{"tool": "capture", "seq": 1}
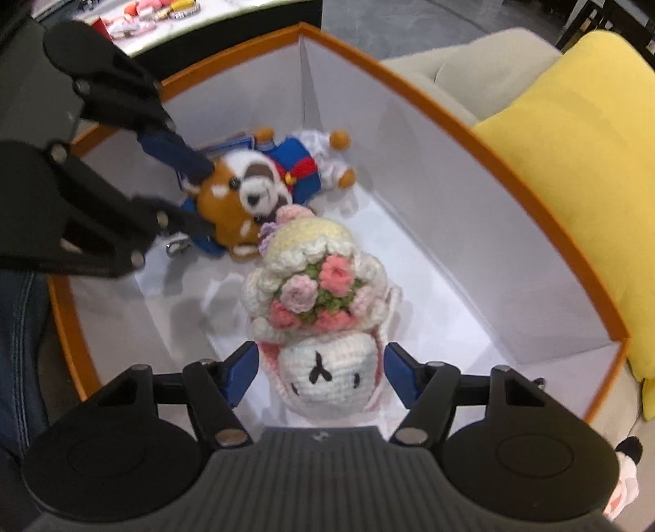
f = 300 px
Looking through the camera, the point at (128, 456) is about 3.9 cm away.
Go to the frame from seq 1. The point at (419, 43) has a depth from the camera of 104.8 cm.
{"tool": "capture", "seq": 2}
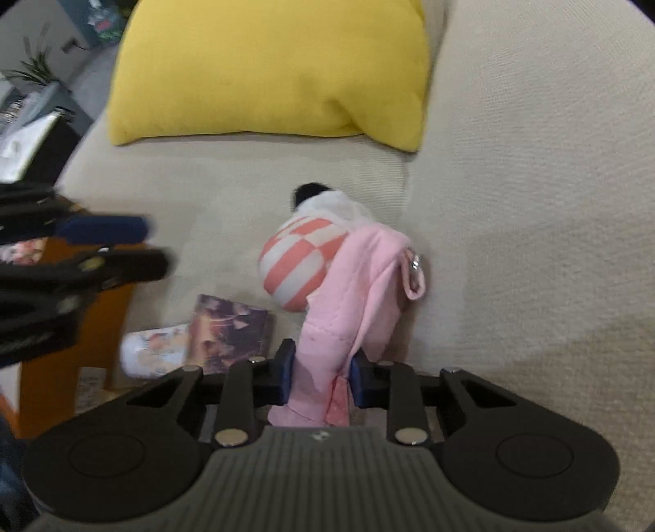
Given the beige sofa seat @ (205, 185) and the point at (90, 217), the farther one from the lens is the beige sofa seat @ (205, 185).
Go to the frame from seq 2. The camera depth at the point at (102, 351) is 21.0 cm.
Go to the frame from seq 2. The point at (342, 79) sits 22.3 cm from the camera.
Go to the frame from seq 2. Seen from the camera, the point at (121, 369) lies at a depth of 22.2 cm.
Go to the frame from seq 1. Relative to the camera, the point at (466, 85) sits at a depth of 32.2 cm.
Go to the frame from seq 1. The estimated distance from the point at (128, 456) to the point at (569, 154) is 31.5 cm.
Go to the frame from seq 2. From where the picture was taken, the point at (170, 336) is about 20.4 cm away.
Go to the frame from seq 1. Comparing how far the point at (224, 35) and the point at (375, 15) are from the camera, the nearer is the point at (224, 35).
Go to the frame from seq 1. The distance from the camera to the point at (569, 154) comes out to 18.5 cm.
